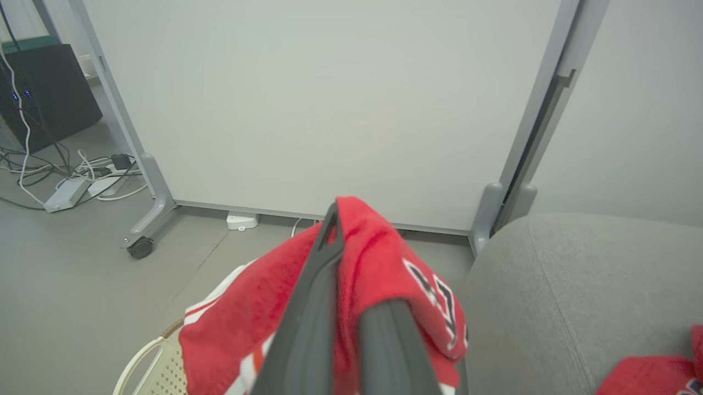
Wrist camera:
estimated depth of the spot at (409, 47) = 50 centimetres
point-to-point distance the spot at (294, 69)–the spot at (409, 47) = 24 centimetres
the spot at (107, 346) depth from viewpoint = 54 centimetres
camera-to-spot at (139, 51) distance = 58 centimetres
farther from viewpoint the spot at (294, 69) vs the spot at (517, 327) = The spot at (294, 69)
